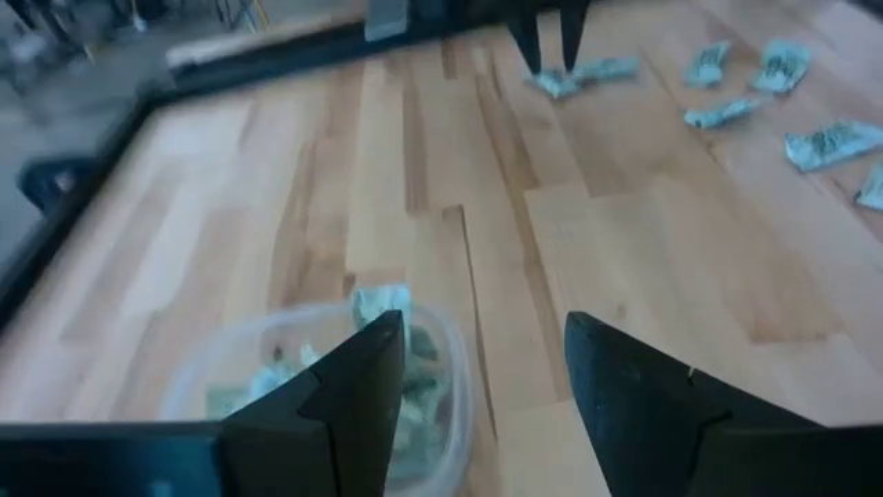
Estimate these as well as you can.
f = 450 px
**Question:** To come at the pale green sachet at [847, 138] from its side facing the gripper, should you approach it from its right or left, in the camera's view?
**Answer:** left

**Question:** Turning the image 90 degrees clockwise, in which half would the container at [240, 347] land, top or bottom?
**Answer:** top

